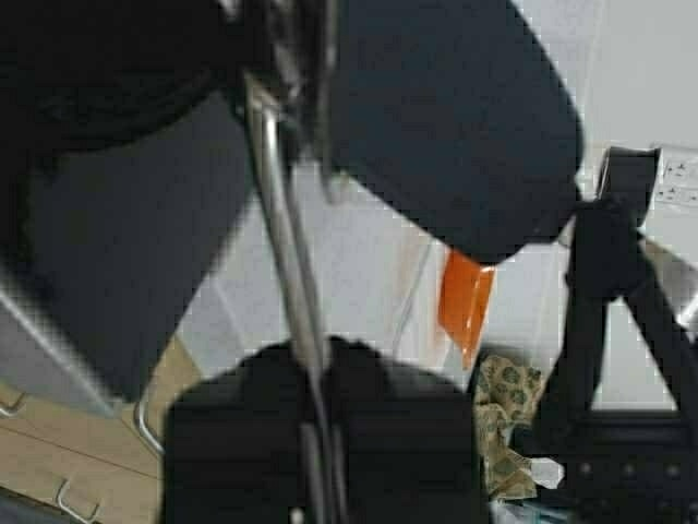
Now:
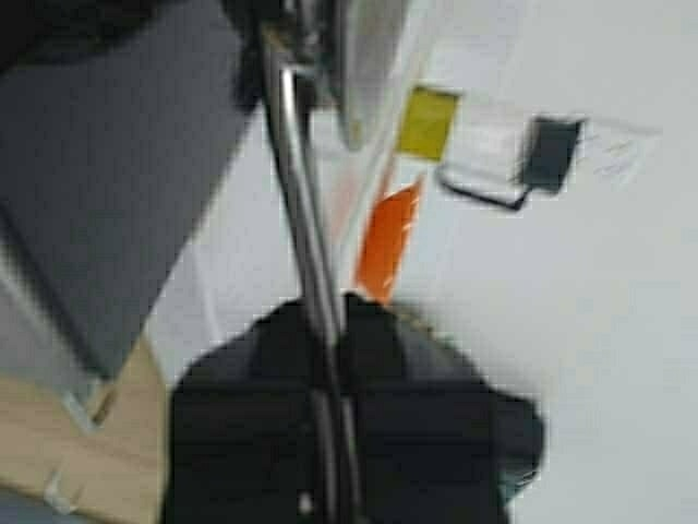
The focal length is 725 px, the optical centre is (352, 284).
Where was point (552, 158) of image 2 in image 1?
[632, 187]
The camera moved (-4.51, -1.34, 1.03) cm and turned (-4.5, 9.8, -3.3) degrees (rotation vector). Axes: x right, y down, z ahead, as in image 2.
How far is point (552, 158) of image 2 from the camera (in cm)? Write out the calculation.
In image 1: (632, 187)
Lens distortion: small
Without the rotation = (632, 187) rotated by (4.5, -9.8, 3.3) degrees = (506, 147)
Disparity in x = 506 - 552 = -46 px
Pixels from centre = 506 - 352 = 154 px
Depth = (focal length × move right - pixels from centre × move ahead) / disparity = (725 × (-4.51) - 154 × 1.03) / (-46) = (-3269.75 - 158.62) / (-46) = -3428.37 / (-46) = 74.5 cm
